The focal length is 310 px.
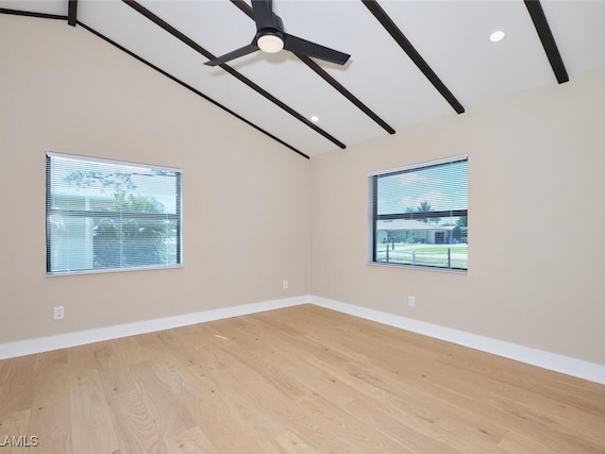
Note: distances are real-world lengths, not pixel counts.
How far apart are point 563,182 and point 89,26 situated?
4.75m

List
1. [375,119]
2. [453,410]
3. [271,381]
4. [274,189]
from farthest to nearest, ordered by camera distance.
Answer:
[274,189], [375,119], [271,381], [453,410]

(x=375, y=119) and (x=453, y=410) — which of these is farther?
(x=375, y=119)

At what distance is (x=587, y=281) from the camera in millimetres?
2442

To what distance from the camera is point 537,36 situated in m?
2.23

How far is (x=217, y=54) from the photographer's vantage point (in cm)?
317

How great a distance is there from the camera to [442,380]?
2437 mm

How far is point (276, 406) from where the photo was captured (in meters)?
2.08

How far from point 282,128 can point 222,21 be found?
1.68 m

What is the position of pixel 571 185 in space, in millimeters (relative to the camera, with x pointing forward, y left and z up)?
(2515, -2210, 340)

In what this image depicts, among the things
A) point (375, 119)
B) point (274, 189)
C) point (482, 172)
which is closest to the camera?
point (482, 172)

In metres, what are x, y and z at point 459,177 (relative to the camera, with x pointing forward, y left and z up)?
(3.30, -1.69, 0.54)

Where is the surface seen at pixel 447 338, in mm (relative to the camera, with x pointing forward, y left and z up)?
(3286, -1548, -1194)

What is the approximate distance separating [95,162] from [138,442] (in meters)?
2.80

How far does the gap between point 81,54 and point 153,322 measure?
299 centimetres

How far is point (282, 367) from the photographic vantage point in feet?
8.75

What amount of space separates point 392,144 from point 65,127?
359 cm

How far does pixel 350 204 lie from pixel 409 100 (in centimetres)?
161

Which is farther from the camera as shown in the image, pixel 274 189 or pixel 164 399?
pixel 274 189

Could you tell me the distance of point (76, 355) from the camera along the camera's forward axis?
2.92 metres

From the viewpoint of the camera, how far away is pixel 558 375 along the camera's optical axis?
2.49 m

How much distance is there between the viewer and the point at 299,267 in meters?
4.93

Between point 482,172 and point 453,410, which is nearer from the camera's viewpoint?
point 453,410
